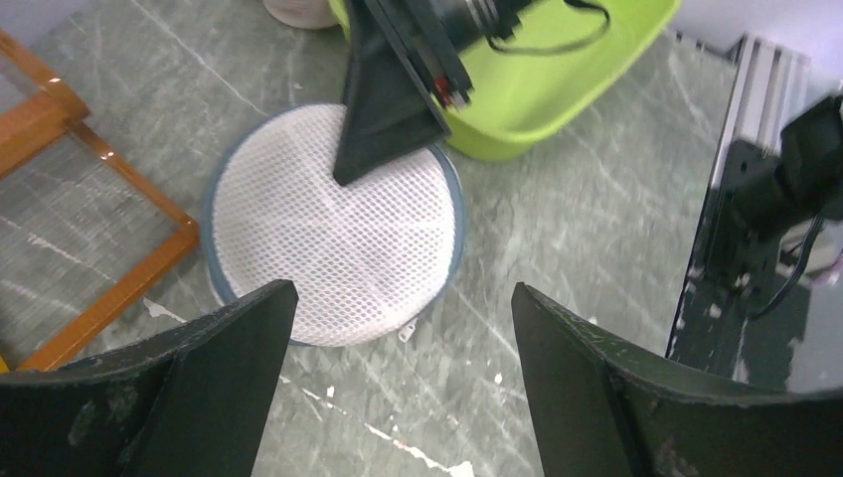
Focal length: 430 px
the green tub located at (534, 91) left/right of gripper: right
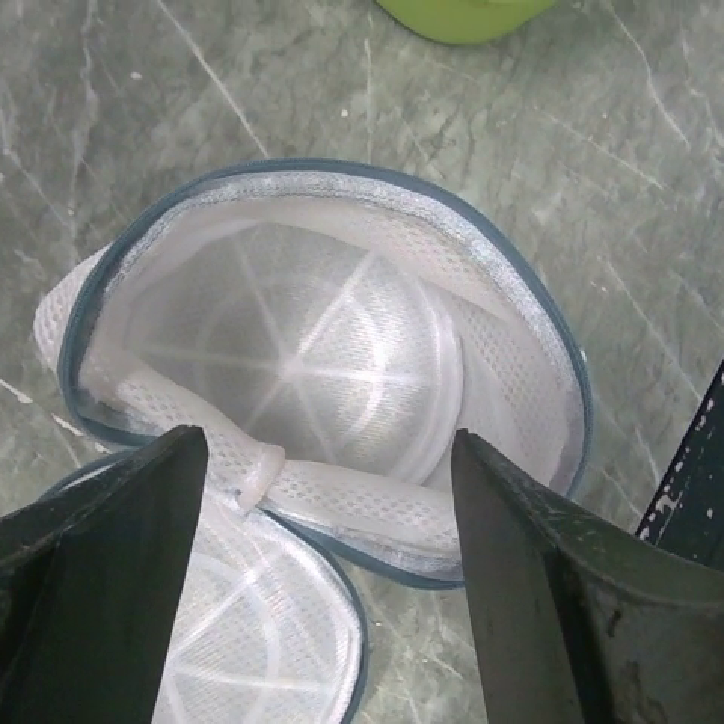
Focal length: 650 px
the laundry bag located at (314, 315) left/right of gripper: left
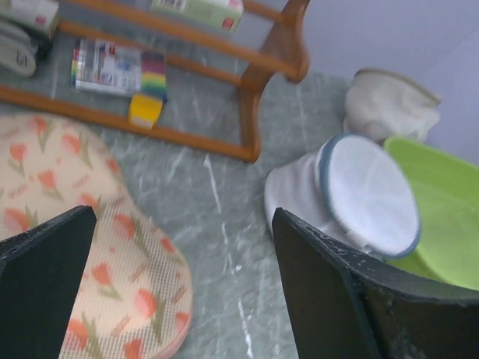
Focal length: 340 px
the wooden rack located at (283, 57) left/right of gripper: right
